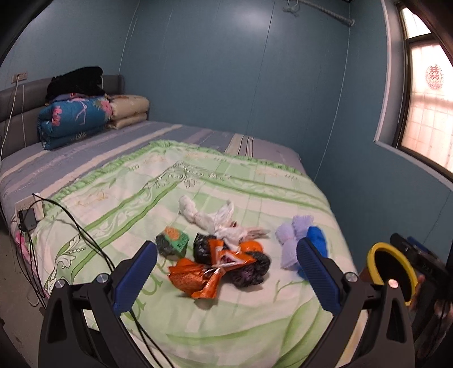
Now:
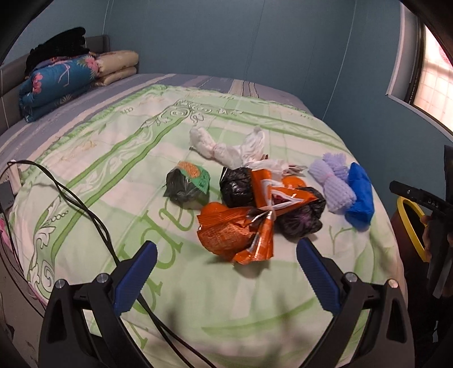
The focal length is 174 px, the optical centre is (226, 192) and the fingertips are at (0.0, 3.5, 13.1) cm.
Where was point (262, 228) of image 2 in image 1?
[210, 278]
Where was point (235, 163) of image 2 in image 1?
[210, 227]
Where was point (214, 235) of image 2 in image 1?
[179, 279]
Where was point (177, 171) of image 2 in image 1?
[162, 235]
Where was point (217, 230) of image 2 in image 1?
[181, 276]
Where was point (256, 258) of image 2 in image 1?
[203, 296]
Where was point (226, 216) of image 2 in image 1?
[187, 268]
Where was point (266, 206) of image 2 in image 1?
[216, 264]
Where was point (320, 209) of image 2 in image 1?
[264, 268]
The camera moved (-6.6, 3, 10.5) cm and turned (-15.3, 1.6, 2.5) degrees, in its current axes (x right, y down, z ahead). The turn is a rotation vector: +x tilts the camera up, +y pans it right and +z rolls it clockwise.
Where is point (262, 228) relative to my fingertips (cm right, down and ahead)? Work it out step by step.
Same point in image 1: (210, 278)
Lens distortion: small
Corrected for the turn = (210, 278) rotated by (15.3, -1.6, -2.5) degrees = (209, 227)
Disparity in x = 209 - 262 = -53 px
Pixels from centre = 209 - 226 = -17 px
Depth = (focal length * move right - pixels from centre * move ahead) / disparity = (174 * (-6.6) - (-17) * 10.5) / (-53) = (-1148.4 - (-178.5)) / (-53) = -969.9 / (-53) = 18.3 cm
Right of the camera ~ 3.9 cm
Down from the camera ~ 3.9 cm
Offset = (right, down, depth) - fingertips = (3.9, 3.9, 18.3) - (0.0, 3.5, 13.1) = (3.9, 0.4, 5.2) cm
Would closing now pinch that exact spot? no
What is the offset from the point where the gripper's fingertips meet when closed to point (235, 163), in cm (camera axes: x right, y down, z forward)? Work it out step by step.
Same point in image 1: (210, 227)
Lens distortion: small
Corrected for the turn = (210, 227) rotated by (15.3, -1.6, -2.5) degrees = (206, 181)
Disparity in x = 206 - 235 = -29 px
Pixels from centre = 206 - 226 = -20 px
Depth = (focal length * move right - pixels from centre * move ahead) / disparity = (174 * (-6.6) - (-20) * 10.5) / (-29) = (-1148.4 - (-210)) / (-29) = -938.4 / (-29) = 32.4 cm
Right of the camera = (x - centre x) * depth / focal length = (235 - 226) * 32.4 / 174 = 1.7 cm
Down from the camera = (y - centre y) * depth / focal length = (163 - 192) * 32.4 / 174 = -5.4 cm
Offset = (right, down, depth) - fingertips = (1.7, -5.4, 32.4) - (0.0, 3.5, 13.1) = (1.7, -8.9, 19.3) cm
Would closing now pinch that exact spot? no
